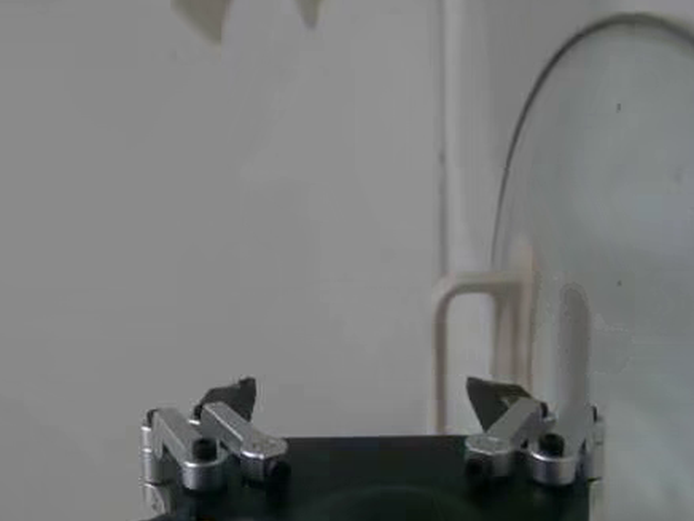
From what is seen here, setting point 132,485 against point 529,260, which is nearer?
point 529,260

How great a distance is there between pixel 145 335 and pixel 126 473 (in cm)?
18.2

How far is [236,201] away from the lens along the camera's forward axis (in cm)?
62.6

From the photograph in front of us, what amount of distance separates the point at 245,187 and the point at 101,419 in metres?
0.346

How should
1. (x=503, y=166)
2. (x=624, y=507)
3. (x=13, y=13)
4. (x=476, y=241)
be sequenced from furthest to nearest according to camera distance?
(x=13, y=13)
(x=476, y=241)
(x=503, y=166)
(x=624, y=507)

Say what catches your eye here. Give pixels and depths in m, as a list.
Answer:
- lid (664,268): 0.185 m

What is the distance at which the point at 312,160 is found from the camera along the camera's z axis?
2.036 ft

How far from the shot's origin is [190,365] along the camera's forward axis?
2.109ft

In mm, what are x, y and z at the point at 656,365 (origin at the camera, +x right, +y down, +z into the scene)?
(113, 38, 191)

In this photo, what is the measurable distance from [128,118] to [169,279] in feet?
0.650

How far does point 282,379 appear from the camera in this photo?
2.111ft

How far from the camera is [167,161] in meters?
0.622

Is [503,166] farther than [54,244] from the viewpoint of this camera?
No

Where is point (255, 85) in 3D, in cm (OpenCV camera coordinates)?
(-10.8, -20.6, 61.4)

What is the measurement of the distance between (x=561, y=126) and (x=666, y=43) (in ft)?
0.291

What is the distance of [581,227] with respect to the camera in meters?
0.249

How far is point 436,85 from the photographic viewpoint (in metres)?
0.608

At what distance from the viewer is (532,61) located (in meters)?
0.310
